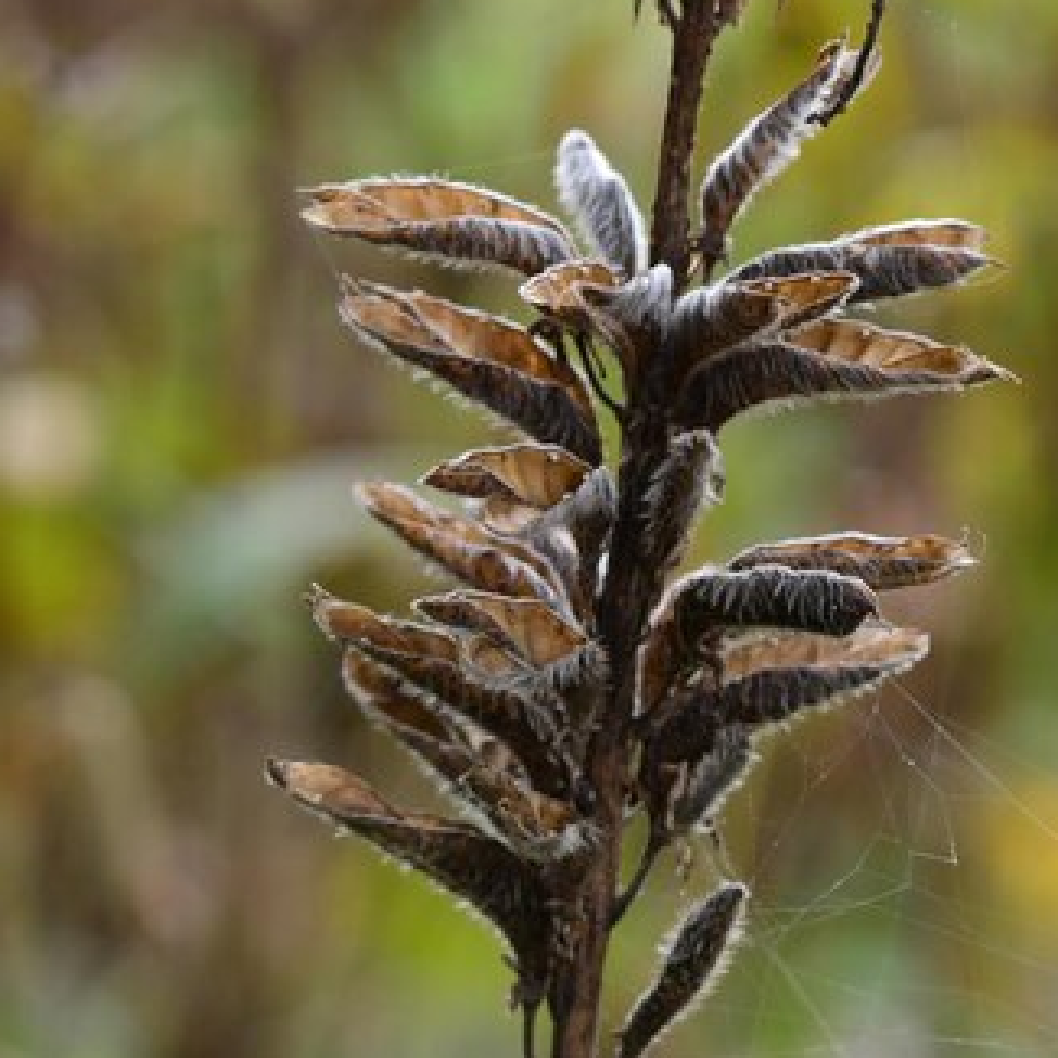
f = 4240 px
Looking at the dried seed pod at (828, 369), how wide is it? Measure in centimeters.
0.9 cm
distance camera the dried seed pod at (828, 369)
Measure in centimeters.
49.2 cm
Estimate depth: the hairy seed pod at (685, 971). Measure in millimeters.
493 mm
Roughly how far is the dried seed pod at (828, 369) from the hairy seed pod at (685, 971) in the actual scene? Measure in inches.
2.8 in
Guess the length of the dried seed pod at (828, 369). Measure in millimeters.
37 mm
